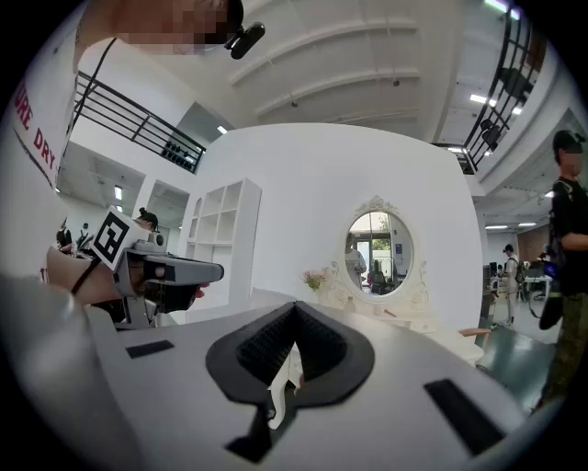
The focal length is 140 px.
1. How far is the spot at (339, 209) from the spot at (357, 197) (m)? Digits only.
0.16
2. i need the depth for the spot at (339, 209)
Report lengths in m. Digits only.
1.01
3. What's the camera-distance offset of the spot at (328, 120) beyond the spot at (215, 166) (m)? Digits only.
1.26
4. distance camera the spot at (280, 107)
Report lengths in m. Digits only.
3.65
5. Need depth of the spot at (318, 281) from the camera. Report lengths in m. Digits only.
0.87
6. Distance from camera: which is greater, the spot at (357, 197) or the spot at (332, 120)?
spot at (332, 120)
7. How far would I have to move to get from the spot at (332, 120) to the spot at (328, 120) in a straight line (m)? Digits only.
0.12
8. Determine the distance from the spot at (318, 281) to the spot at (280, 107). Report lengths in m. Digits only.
5.34
